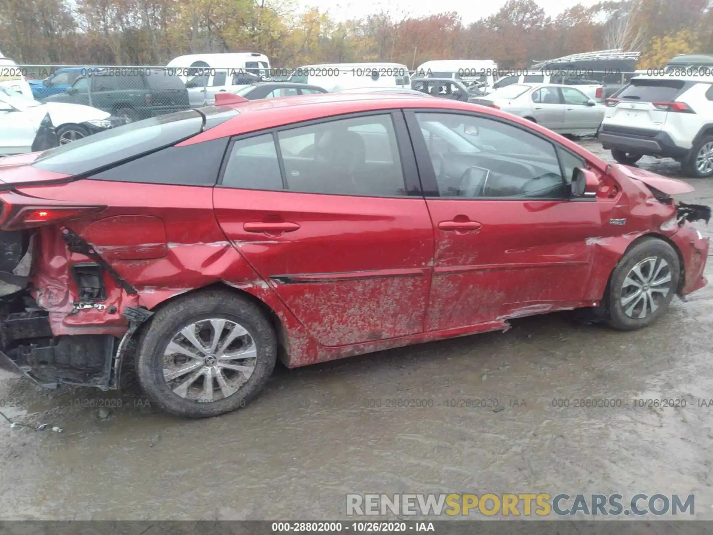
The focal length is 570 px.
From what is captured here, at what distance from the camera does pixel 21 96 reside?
9.98 meters

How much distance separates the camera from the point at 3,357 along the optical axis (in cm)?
278

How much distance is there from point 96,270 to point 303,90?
10.6 m

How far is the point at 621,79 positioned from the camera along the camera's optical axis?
2247 centimetres

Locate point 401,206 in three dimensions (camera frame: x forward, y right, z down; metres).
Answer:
(3.16, 0.25, -0.34)

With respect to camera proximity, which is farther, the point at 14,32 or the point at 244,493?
the point at 14,32

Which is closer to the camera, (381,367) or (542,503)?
(542,503)

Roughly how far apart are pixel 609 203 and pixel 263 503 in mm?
2798

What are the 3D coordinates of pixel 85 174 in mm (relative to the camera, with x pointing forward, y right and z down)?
(2756, -1309, -447)

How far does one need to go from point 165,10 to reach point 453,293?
95.6ft

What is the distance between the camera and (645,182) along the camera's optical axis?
13.2 feet

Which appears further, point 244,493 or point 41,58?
point 41,58

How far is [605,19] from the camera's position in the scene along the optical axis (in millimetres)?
43250

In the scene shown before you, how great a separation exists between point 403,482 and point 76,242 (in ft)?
6.23

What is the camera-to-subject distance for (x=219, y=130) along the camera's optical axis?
2.99 meters

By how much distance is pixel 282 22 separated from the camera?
1139 inches

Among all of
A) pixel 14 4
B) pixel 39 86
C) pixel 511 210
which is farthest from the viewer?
pixel 14 4

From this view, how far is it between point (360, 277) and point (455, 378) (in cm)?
95

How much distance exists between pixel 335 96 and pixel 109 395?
2249mm

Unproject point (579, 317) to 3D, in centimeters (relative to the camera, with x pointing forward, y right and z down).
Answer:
(420, 164, 36)

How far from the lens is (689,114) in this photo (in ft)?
31.5

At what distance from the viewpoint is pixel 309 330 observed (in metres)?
3.17

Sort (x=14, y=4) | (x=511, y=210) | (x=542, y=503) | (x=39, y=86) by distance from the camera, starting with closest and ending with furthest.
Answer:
1. (x=542, y=503)
2. (x=511, y=210)
3. (x=39, y=86)
4. (x=14, y=4)
